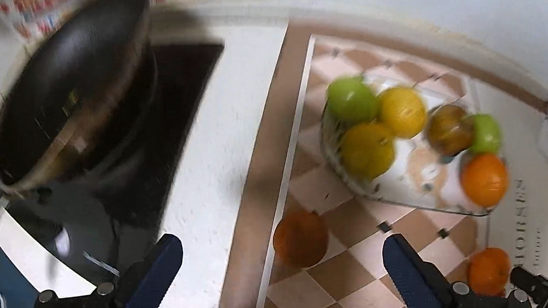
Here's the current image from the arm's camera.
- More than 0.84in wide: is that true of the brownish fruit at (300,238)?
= yep
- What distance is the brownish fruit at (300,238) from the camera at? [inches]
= 8.4
